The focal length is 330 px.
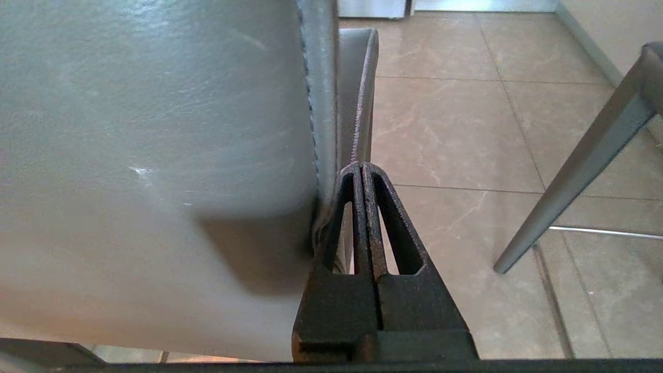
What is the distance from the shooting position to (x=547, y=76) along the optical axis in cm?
140.7

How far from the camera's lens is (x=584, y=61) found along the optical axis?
1.478 metres

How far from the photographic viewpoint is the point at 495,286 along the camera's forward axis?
82.5 centimetres

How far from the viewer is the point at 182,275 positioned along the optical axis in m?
0.128

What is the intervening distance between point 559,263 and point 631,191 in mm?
394

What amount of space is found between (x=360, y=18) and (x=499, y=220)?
1.363m

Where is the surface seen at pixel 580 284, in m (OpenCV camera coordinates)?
(0.602, 0.240, 0.823)

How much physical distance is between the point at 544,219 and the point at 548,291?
10.11 inches

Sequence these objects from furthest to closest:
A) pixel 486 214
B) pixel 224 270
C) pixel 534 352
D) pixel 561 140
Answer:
1. pixel 561 140
2. pixel 486 214
3. pixel 534 352
4. pixel 224 270

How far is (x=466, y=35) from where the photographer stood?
5.449ft

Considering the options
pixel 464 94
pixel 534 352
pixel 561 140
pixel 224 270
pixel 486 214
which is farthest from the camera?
pixel 464 94

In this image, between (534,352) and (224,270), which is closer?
(224,270)

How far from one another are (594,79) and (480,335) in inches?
49.61

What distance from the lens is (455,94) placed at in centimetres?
134.1

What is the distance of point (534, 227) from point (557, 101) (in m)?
0.857

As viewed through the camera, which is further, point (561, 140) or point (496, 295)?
point (561, 140)

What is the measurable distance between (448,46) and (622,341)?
1326mm

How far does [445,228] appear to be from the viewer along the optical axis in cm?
93.7

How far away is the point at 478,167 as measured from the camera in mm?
1085

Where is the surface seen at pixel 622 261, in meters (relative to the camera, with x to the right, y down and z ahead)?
(0.737, 0.193, 0.859)

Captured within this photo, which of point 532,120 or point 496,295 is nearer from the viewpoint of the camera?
point 496,295

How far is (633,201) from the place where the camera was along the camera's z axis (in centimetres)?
98.6

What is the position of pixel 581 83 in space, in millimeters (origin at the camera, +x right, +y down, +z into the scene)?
(1011, -430, 1373)
